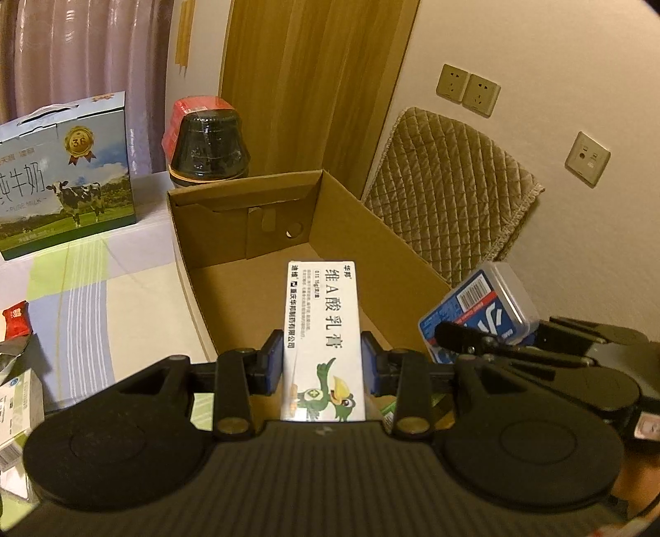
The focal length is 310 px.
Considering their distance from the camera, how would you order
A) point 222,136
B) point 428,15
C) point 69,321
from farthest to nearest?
point 428,15
point 222,136
point 69,321

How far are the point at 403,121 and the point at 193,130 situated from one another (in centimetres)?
59.3

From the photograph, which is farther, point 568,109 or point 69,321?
point 568,109

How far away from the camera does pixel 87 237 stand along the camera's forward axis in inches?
15.66

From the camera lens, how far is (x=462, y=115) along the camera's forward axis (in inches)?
25.70

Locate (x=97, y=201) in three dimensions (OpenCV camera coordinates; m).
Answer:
(-0.363, -0.097, 0.376)

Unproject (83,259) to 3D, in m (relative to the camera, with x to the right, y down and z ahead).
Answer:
(-0.379, -0.005, 0.367)

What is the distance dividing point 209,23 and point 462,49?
0.628m

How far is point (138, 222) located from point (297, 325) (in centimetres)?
45.4

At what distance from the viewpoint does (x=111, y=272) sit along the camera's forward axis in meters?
0.367

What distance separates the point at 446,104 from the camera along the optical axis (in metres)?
0.680

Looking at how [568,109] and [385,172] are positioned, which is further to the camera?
[385,172]

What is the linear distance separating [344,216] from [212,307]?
0.687 ft

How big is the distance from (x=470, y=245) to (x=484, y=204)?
0.106 metres

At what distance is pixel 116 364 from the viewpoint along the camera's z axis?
27.7 centimetres

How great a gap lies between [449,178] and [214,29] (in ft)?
2.183

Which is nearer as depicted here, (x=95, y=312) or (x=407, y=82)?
(x=95, y=312)

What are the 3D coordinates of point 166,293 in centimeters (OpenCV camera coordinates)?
(-21.5, 4.1, 37.0)

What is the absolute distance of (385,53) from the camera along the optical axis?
711 millimetres

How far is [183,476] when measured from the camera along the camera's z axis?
4.2cm

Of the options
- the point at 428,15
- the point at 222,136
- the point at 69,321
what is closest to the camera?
the point at 69,321

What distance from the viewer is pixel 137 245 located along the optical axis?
0.418 metres

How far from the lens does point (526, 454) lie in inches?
1.68
